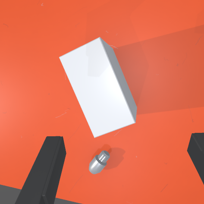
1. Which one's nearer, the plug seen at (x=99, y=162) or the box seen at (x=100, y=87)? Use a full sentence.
In the comparison between the plug seen at (x=99, y=162) and the box seen at (x=100, y=87), the closer to the camera is the box.
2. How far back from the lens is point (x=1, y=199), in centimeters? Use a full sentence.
Seen from the camera, point (x=1, y=199) lies at a depth of 32.4 centimeters.
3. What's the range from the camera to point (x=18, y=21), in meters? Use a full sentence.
Point (x=18, y=21) has a depth from the camera of 0.267 meters.
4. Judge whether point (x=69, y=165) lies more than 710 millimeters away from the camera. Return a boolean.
false
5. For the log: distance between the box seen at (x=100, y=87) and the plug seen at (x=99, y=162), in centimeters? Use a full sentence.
A string stretched from the box seen at (x=100, y=87) to the plug seen at (x=99, y=162) would measure 12.7 centimeters.
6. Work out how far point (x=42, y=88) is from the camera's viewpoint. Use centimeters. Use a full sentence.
Looking through the camera, point (x=42, y=88) is about 27.6 centimeters away.
